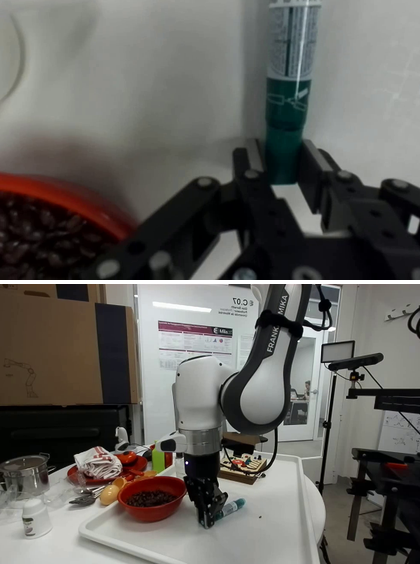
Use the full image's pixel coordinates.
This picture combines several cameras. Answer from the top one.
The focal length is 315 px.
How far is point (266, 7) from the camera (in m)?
0.146
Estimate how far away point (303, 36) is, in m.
0.130
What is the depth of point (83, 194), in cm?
12.6
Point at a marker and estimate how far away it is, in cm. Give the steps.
Pixel: (291, 53)
Edge pixels: (267, 76), (311, 77)
Apparent span = √((311 - 267)² + (77 - 76)²) = 44 px
Physical span ≈ 1.9 cm
Distance = focal length · physical span / apparent span = 315 · 1.9 / 44 = 13.6 cm
